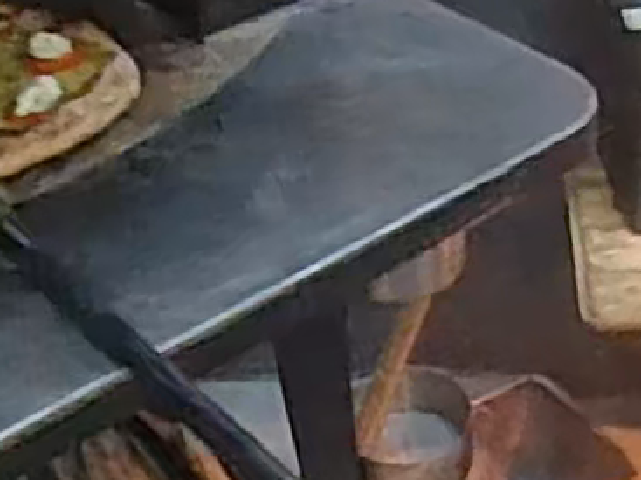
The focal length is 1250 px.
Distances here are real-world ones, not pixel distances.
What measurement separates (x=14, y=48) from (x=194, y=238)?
0.962ft

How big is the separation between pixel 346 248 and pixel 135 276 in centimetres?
12.7

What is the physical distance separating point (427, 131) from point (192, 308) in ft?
0.75

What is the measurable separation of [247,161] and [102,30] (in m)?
0.23

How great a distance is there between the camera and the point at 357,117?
90.0 cm

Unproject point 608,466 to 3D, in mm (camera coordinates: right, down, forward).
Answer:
(384, 303, 1654)

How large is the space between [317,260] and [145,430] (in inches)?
35.44

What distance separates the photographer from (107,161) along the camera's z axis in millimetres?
863

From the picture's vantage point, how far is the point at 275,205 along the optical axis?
0.82 m

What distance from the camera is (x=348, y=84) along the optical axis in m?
0.94

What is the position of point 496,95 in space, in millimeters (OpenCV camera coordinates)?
(128, -105, 895)

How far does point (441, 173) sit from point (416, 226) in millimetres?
49

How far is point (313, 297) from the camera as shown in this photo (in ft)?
4.45

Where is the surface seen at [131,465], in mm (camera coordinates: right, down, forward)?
(-231, 278, 1609)

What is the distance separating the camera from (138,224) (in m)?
0.81

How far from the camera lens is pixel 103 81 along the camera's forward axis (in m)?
0.90

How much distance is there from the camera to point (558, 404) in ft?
5.58

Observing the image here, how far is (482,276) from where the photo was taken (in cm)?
213.7
